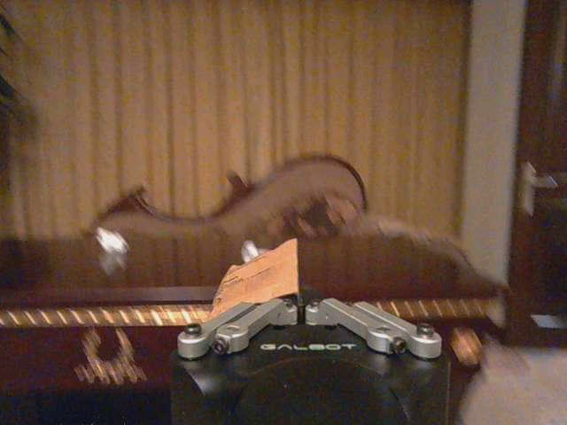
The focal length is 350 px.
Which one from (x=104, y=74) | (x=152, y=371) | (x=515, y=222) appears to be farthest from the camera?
(x=104, y=74)

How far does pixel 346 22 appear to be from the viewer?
8.222 feet

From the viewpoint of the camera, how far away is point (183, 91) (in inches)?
96.98

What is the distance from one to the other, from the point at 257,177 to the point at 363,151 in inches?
32.43

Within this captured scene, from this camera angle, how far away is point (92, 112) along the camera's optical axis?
7.986ft

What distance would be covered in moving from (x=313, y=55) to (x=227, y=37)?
627 mm

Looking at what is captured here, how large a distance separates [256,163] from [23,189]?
1674 mm

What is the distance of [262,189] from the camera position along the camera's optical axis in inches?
81.39

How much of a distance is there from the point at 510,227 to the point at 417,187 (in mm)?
875

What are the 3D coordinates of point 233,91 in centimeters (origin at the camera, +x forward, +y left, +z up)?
(248.3, 33.2, 88.8)

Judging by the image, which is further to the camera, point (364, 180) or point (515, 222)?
point (364, 180)

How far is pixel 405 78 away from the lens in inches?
101.23

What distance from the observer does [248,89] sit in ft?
8.168

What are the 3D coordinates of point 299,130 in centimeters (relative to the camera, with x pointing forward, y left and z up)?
(255.5, -14.9, 62.3)

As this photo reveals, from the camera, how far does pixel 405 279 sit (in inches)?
21.42

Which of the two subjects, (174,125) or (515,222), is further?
(174,125)

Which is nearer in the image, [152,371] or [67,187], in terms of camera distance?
[152,371]

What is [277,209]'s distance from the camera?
184.8cm

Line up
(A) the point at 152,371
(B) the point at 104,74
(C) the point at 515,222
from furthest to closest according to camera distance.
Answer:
(B) the point at 104,74, (C) the point at 515,222, (A) the point at 152,371

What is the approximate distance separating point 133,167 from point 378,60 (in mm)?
1966

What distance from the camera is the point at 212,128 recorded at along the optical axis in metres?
2.509

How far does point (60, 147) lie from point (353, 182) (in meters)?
2.059

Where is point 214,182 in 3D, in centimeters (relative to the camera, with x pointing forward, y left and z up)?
(256.7, 48.0, 23.9)
